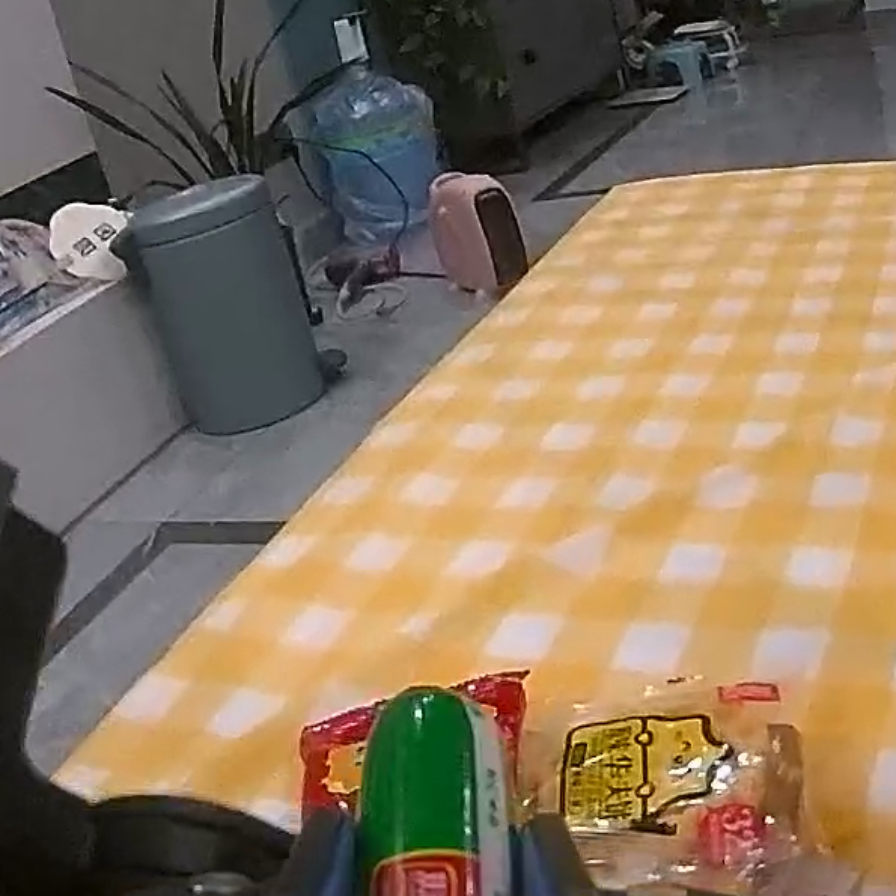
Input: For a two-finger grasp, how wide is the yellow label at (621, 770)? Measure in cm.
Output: 4.8 cm
